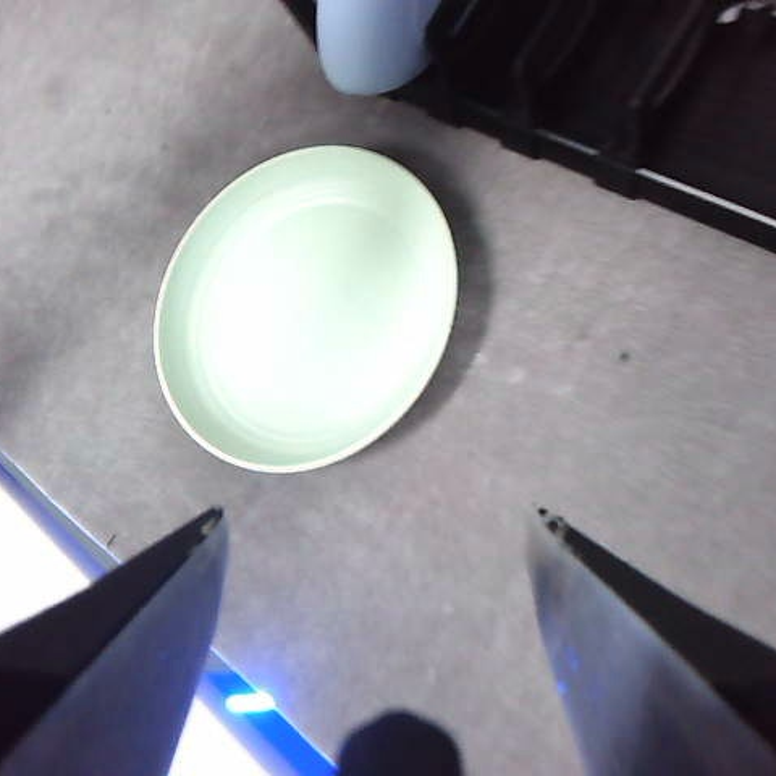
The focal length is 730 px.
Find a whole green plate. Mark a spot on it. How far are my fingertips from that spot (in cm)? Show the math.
Where the fingertips would meet: at (388, 526), depth ≈ 13.4 cm
Whole green plate: at (307, 309), depth ≈ 44.8 cm
Ahead = object depth − fingertip depth = 44.8 − 13.4 = 31.4 cm
Right of the fingertips ≈ -5.0 cm
Down from the fingertips ≈ -7.3 cm
Distance = √(ahead² + right² + down²) = √(31.4² + (-5.0)² + (-7.3)²) = 32.6 cm
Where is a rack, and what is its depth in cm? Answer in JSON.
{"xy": [668, 97], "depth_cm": 37.7}
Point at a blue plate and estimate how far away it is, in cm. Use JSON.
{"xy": [369, 46], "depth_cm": 38.1}
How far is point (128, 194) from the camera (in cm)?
53.2
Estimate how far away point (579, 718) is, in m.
0.11
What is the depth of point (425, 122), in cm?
44.9
